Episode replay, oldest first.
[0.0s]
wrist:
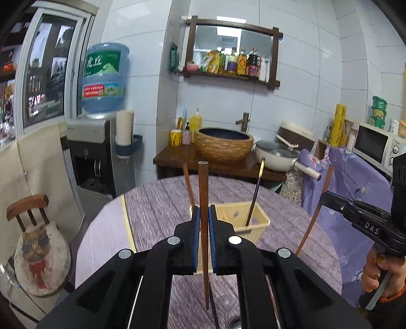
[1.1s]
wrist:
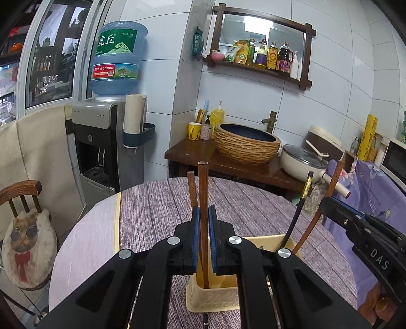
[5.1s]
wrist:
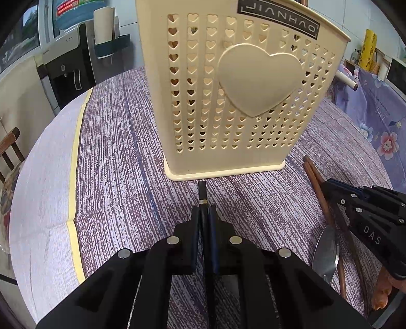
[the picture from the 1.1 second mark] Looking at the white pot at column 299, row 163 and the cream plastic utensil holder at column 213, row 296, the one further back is the white pot.
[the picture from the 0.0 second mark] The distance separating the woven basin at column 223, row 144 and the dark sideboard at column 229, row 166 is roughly 0.126 m.
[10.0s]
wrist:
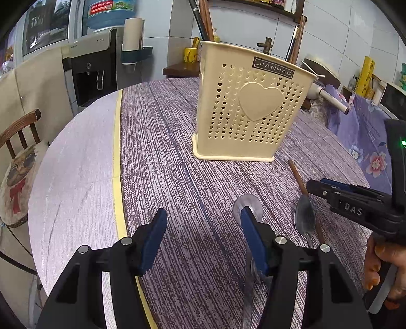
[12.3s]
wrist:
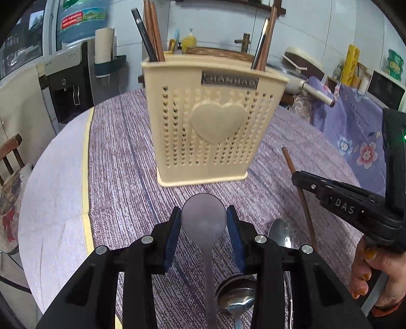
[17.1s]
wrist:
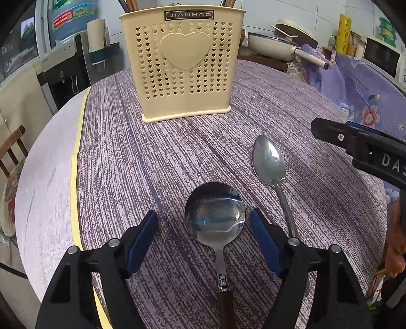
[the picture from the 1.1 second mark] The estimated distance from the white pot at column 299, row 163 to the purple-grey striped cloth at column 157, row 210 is 0.644 m.
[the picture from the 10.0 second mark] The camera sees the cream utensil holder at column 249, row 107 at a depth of 0.168 m.
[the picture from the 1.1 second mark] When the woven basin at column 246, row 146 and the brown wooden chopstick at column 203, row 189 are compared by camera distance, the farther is the woven basin.
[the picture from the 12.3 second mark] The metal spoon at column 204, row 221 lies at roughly 0.113 m from the camera.
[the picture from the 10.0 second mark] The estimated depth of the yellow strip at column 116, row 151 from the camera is 0.214 m.
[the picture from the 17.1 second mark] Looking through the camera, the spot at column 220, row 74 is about 0.177 m away.
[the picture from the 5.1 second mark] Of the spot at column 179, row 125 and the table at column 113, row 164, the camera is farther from the table at column 113, row 164.
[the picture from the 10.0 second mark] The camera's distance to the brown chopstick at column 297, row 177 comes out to 0.220 m.
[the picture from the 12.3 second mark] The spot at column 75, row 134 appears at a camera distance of 0.266 m.
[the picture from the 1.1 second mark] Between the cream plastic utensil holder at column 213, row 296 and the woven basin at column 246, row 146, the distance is 0.650 m.
